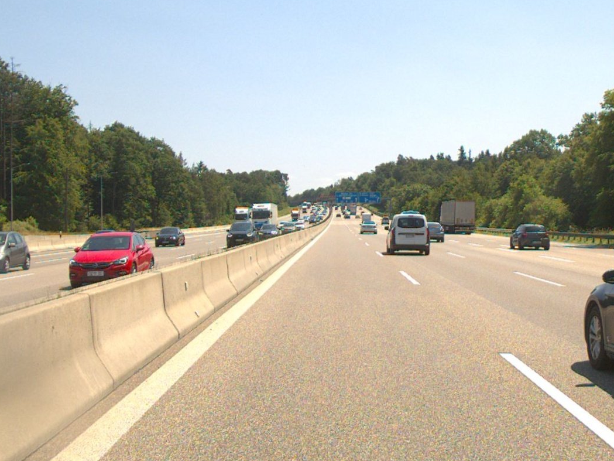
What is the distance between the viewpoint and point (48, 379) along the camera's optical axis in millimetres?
7021

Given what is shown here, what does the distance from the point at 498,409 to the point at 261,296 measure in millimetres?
11373

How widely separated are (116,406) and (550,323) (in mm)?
8266

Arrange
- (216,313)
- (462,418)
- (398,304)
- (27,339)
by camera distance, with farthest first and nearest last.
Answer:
(398,304), (216,313), (462,418), (27,339)

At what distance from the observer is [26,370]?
6580 millimetres

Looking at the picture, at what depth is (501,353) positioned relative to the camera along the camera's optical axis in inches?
426

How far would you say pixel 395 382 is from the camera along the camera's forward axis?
28.8 feet

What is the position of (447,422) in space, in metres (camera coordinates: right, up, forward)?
(1.07, -1.39, 7.15)

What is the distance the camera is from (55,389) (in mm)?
7055

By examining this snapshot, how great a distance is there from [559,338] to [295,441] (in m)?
6.54

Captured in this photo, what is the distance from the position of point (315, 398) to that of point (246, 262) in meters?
14.6

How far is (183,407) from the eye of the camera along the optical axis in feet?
25.2

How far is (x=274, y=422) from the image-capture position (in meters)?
7.16

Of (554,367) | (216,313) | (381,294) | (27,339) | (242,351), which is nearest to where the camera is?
(27,339)

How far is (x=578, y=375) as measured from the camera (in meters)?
9.25

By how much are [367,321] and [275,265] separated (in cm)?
1573

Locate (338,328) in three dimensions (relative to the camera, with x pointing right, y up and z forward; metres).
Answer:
(0.44, -1.32, 13.33)

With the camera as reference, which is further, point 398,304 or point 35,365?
point 398,304

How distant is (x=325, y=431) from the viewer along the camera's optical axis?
6.89m

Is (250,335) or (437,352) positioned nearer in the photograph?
(437,352)

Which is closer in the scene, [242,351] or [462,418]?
[462,418]

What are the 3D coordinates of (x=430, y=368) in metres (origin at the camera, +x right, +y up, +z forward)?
(1.28, -1.37, 9.80)

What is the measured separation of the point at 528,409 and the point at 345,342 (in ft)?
14.3
